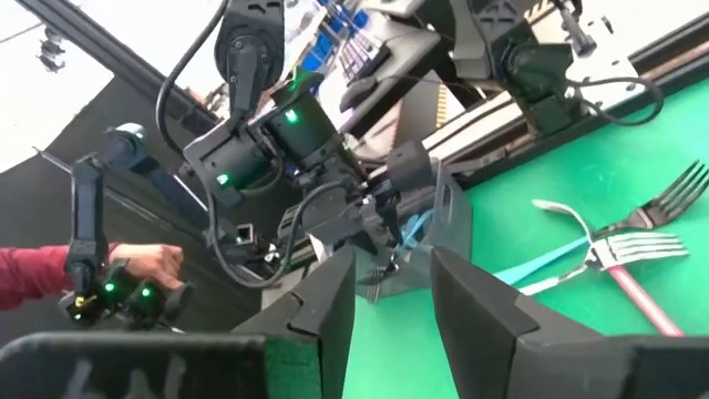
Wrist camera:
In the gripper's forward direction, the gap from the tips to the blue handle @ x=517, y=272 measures 21.3 centimetres.
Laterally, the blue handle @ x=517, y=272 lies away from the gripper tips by 14.8 centimetres to the right.
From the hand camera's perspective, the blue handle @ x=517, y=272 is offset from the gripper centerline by 13.5 centimetres down.
